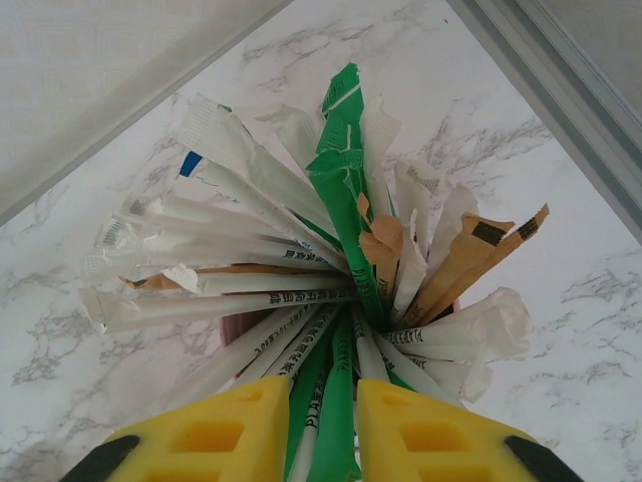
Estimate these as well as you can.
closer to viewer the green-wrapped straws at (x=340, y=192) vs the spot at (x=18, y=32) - the green-wrapped straws at (x=340, y=192)
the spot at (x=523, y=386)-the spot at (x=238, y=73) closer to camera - the spot at (x=523, y=386)
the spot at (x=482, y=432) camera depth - 2.6 in
